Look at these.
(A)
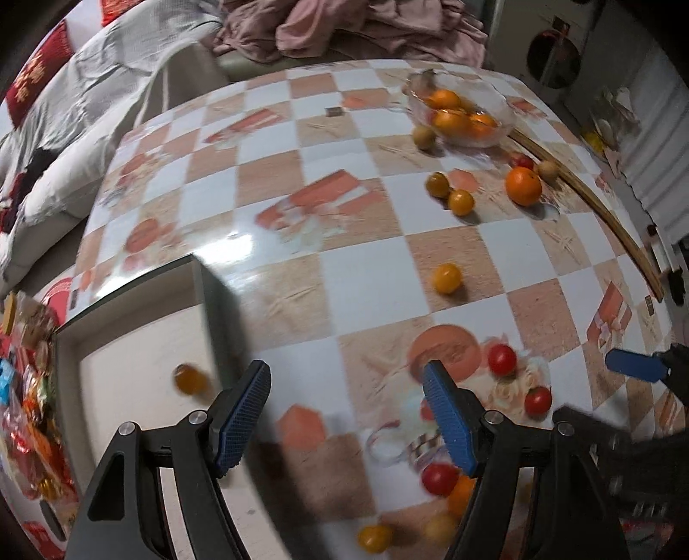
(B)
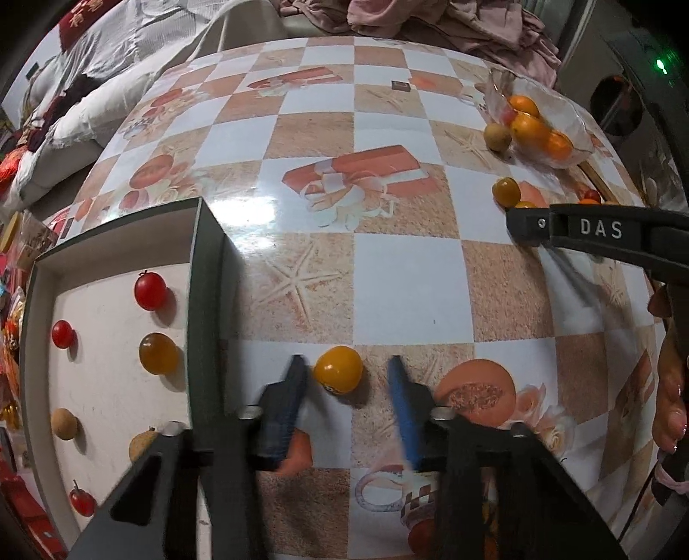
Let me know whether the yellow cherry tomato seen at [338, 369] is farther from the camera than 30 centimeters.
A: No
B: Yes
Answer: A
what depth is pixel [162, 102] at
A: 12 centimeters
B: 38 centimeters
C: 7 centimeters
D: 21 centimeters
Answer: D
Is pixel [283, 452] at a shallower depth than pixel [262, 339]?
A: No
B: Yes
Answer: B
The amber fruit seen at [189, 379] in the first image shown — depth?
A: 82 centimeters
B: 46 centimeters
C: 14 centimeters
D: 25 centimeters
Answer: C
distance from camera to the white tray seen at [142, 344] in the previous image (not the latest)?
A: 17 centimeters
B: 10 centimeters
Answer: A
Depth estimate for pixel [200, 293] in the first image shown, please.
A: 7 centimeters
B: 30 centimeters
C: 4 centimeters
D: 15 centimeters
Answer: D
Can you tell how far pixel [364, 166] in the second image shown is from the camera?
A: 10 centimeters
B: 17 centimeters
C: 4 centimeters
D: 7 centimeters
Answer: B
